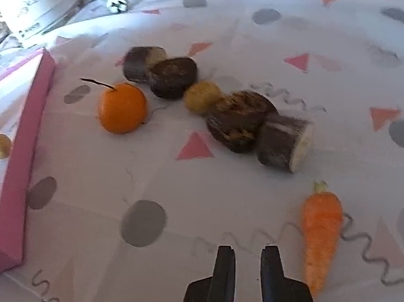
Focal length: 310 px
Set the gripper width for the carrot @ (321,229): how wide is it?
2.0 centimetres
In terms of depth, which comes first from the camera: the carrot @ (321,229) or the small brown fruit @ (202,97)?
The carrot
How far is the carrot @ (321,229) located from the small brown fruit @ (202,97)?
12.5 centimetres
